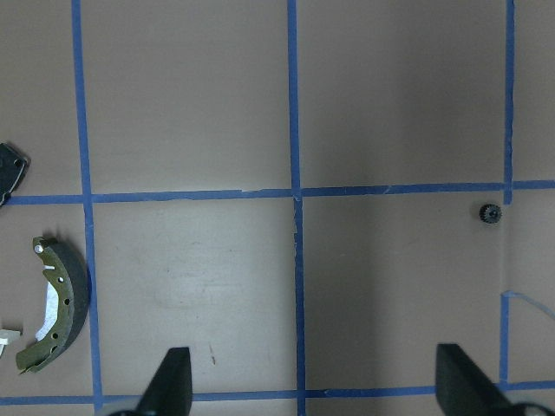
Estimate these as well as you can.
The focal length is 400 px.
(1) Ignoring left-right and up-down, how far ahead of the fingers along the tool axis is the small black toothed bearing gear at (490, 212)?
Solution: 30.6 centimetres
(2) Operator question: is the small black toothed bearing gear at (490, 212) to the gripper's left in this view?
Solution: no
